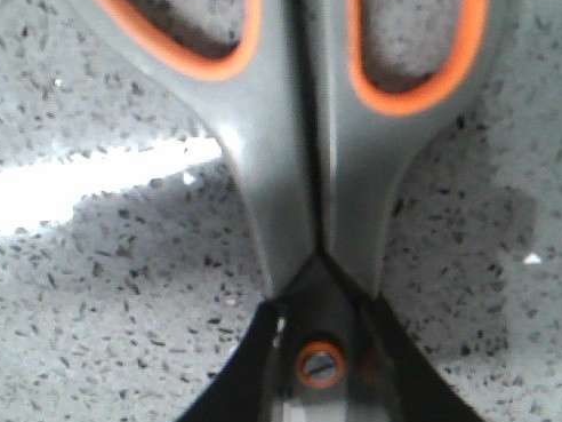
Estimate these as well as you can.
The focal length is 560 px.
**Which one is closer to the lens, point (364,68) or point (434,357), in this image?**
point (364,68)

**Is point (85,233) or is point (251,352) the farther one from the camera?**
point (85,233)

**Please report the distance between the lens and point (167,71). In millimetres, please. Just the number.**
94

